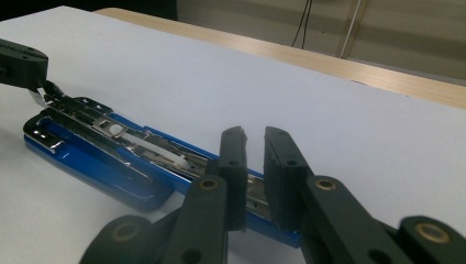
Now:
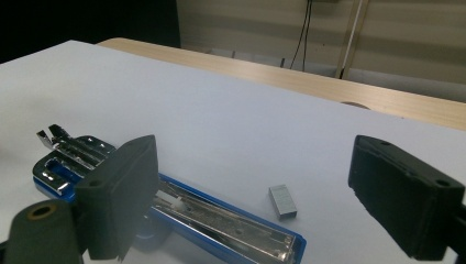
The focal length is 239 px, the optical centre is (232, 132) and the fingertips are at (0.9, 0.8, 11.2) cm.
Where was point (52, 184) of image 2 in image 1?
[44, 142]
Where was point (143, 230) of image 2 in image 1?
[142, 191]
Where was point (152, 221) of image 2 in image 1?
[152, 181]
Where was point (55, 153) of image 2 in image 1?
[48, 111]
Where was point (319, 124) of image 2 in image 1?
[321, 97]
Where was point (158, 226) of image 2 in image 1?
[158, 186]
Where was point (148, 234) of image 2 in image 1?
[148, 195]
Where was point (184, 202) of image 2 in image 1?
[187, 161]
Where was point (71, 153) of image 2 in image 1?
[66, 111]
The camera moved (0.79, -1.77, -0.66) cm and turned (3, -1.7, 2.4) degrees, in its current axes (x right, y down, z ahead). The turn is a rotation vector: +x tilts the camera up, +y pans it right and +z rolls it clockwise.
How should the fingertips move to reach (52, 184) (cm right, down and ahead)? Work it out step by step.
In image 1: (44, 142)
Lens distortion: small
Without the rotation = (44, 142) rotated by (-3, 1.7, -2.4) degrees = (55, 162)
Parallax in y = 162 - 184 = -22 px
Pixels from centre = 162 - 132 = 30 px
Depth = (focal length · move down - pixels from centre · move ahead) / parallax = (239 · (-1.77) - 30 · (-0.66)) / (-22) = (-423.03 - (-19.8)) / (-22) = -403.23 / (-22) = 18.3 cm
Right of the camera = (x - centre x) · depth / focal length = (52 - 232) · 18.3 / 239 = -13.8 cm
Down from the camera = (y - centre y) · depth / focal length = (184 - 132) · 18.3 / 239 = 4.0 cm
Offset = (right, down, depth) - fingertips = (-13.8, 4.0, 18.3) - (0.9, 0.8, 11.2) = (-14.7, 3.2, 7.1) cm
Between the fingers? no
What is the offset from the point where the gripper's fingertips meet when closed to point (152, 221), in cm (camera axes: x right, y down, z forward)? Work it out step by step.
In image 1: (152, 181)
Lens distortion: small
Without the rotation = (152, 181) rotated by (-3, 1.7, -2.4) degrees = (161, 197)
Parallax in y = 197 - 221 = -24 px
Pixels from centre = 197 - 132 = 65 px
Depth = (focal length · move down - pixels from centre · move ahead) / parallax = (239 · (-1.77) - 65 · (-0.66)) / (-24) = (-423.03 - (-42.9)) / (-24) = -380.13 / (-24) = 15.8 cm
Right of the camera = (x - centre x) · depth / focal length = (152 - 232) · 15.8 / 239 = -5.3 cm
Down from the camera = (y - centre y) · depth / focal length = (221 - 132) · 15.8 / 239 = 5.9 cm
Offset = (right, down, depth) - fingertips = (-5.3, 5.9, 15.8) - (0.9, 0.8, 11.2) = (-6.2, 5.1, 4.6) cm
Between the fingers? no
